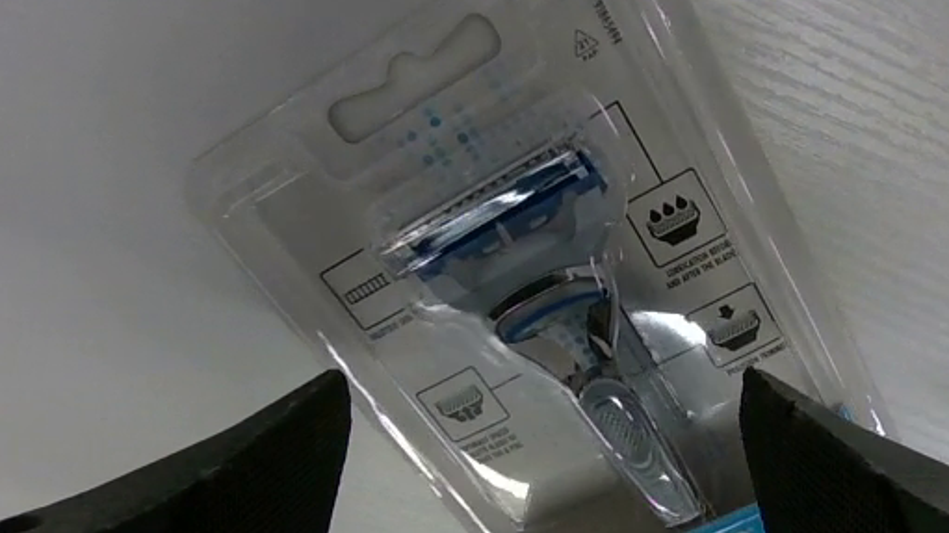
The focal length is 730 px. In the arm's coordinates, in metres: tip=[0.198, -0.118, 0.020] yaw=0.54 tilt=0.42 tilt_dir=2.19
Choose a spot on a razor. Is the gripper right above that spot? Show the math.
Razor: at (513, 251)
Spot straight below the gripper: (541, 379)
Offset right in the picture ≈ -0.005 m
Offset up in the picture ≈ 0.028 m
Picture right, in the arm's axes = (cos(yaw), sin(yaw)) = (cos(0.54), sin(0.54)) = (0.858, 0.514)
Picture up, in the arm's axes = (-sin(yaw), cos(yaw)) = (-0.514, 0.858)
Move = offset right · picture right + offset up · picture up = -0.005 · (0.858, 0.514) + 0.028 · (-0.514, 0.858) = (-0.019, 0.021) m
New position = tip + move = (0.198, -0.118) + (-0.019, 0.021) = (0.179, -0.097) m
Length of the move = √((-0.019)² + 0.021²) = 0.028 m
Lined up (within 0.02 m)? 0.028 ≥ 0.02, so no
